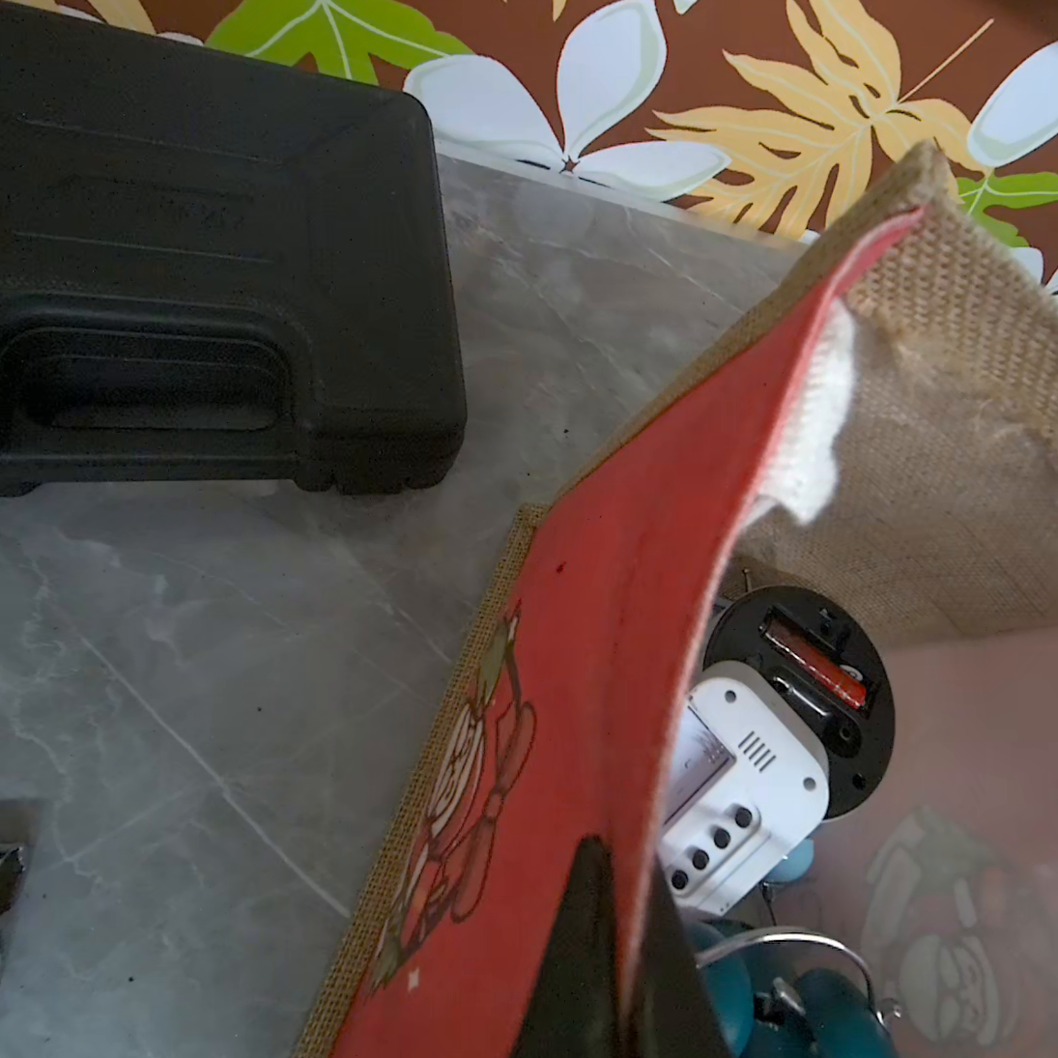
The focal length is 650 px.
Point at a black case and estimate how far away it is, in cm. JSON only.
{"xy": [84, 254], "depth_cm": 23.9}
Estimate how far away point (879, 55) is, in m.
0.420
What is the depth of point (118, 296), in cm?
23.9
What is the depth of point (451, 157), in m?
0.412
